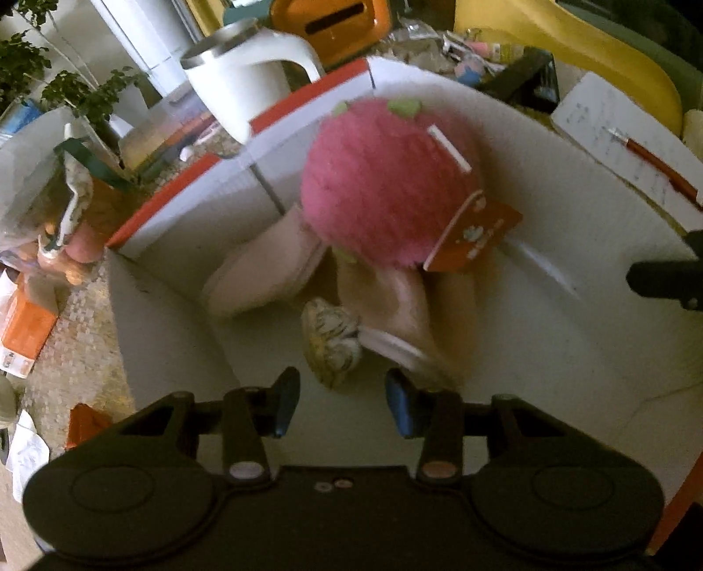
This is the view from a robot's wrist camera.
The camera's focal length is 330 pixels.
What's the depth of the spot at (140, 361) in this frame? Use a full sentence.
From the lens, the spot at (140, 361) is about 0.132 meters away.
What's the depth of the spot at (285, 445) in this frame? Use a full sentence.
From the lens, the spot at (285, 445) is about 0.192 meters away.
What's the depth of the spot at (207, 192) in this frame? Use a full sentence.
From the lens, the spot at (207, 192) is about 0.183 meters away.
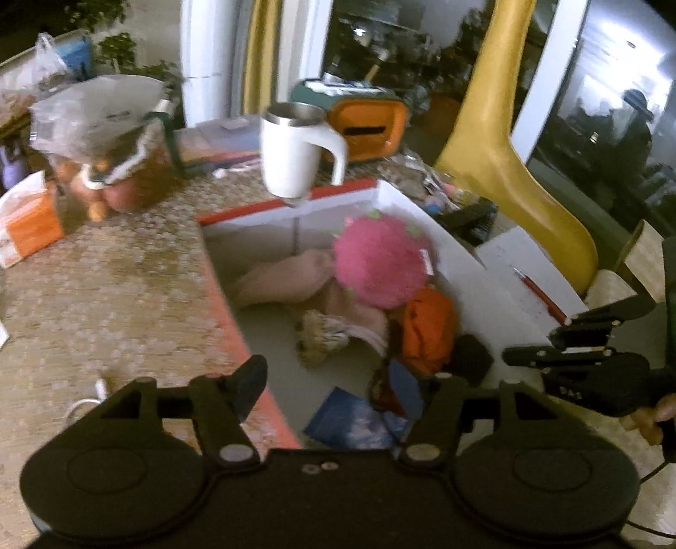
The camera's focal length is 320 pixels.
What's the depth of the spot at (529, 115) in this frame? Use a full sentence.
From the lens, the spot at (529, 115) is about 0.874 meters away.
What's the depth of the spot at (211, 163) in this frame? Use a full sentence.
From the lens, the spot at (211, 163) is about 0.500 meters away.
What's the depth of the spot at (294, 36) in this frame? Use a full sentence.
From the lens, the spot at (294, 36) is about 1.280 meters away.
